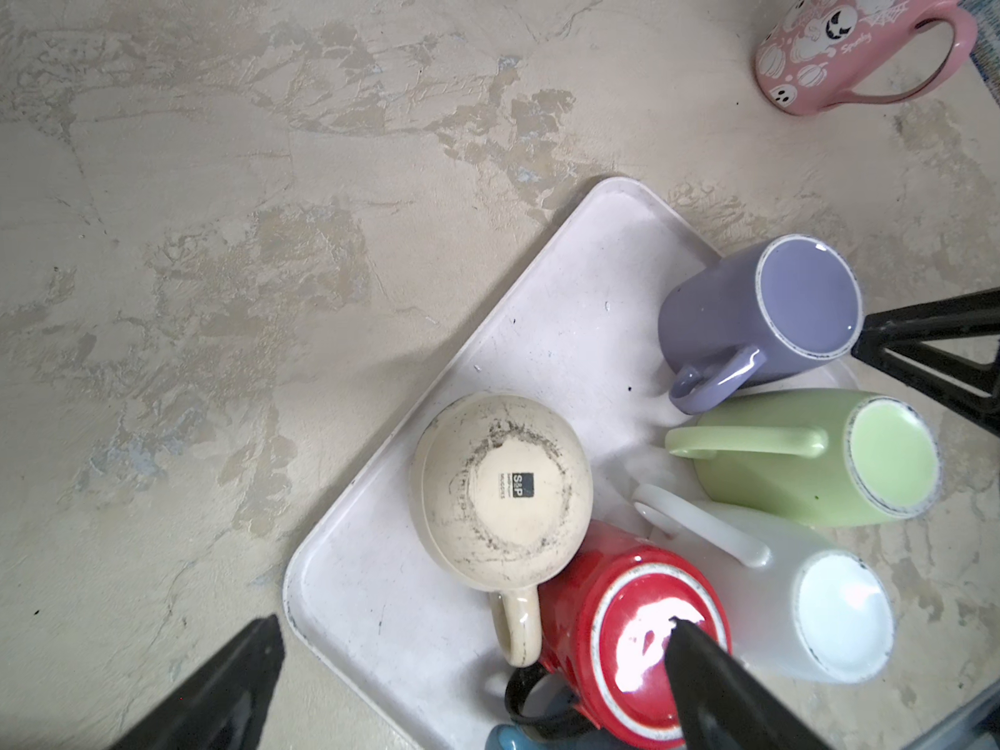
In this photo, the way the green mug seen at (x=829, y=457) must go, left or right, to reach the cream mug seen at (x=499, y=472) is left.
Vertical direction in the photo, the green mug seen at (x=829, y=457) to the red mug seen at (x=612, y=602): down.
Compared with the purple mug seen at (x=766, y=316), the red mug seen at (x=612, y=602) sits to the left in the photo.
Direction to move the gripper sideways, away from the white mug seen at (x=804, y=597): left.
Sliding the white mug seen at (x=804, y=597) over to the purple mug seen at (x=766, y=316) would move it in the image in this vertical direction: up.
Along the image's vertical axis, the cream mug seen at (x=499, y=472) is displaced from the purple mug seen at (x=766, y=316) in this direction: down.
